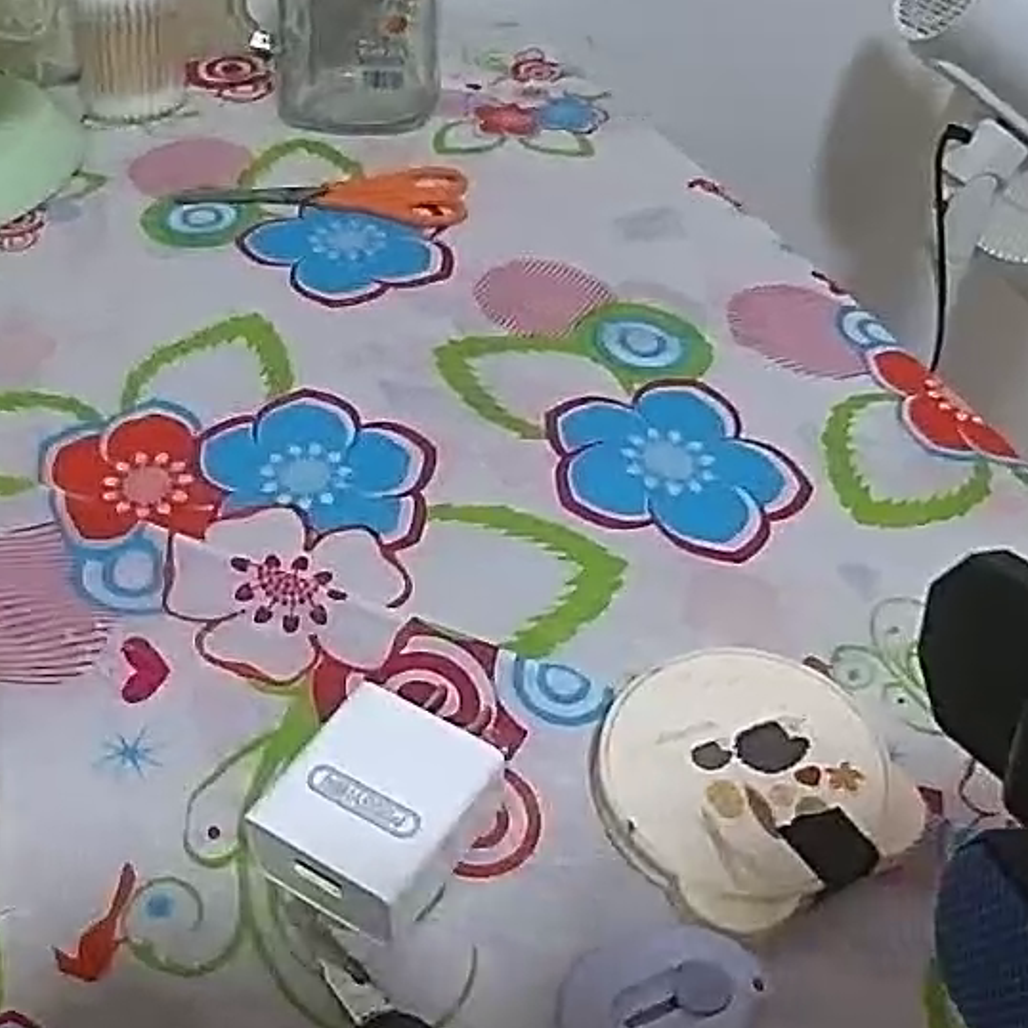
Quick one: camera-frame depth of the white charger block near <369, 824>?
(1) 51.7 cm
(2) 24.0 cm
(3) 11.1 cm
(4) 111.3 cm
2
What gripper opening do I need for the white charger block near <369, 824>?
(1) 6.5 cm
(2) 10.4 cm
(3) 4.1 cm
3
